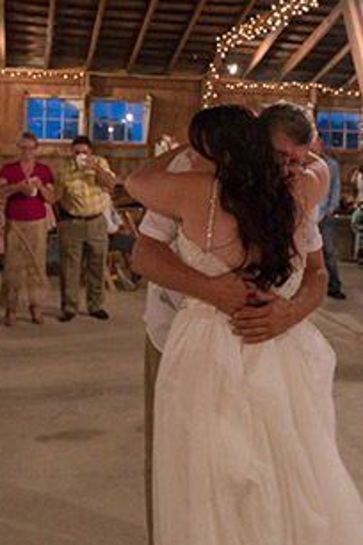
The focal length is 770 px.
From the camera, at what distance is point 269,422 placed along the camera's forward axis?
7.67 ft

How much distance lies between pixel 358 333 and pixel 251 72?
947 centimetres

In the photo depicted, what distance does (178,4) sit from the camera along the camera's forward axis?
12718 millimetres

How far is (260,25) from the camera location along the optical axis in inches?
510

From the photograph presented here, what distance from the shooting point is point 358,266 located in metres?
12.3

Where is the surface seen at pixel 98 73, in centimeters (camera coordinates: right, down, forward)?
(-164, -392, 1507)

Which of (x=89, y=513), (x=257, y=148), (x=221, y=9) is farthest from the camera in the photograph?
(x=221, y=9)

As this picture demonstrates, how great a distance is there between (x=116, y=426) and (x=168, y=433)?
8.53ft

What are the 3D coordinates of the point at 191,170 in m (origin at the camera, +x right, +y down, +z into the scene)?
(0.03, -0.34, 2.54)

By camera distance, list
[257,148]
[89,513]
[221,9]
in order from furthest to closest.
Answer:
[221,9]
[89,513]
[257,148]

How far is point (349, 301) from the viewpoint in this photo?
9.09 m

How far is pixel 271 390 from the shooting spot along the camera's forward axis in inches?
91.9

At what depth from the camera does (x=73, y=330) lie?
7.53m

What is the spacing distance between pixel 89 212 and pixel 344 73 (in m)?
10.1

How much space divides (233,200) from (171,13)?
38.3 feet

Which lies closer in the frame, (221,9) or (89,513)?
(89,513)

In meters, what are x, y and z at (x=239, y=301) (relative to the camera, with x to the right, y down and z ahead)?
(0.17, 0.08, 2.35)

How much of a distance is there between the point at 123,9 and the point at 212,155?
37.5 ft

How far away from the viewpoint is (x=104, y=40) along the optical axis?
1419 centimetres

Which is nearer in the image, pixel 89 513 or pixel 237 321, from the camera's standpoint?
pixel 237 321

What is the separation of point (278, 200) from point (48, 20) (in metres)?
11.6

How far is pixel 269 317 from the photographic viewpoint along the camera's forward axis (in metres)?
2.36

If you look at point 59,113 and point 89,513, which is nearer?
point 89,513
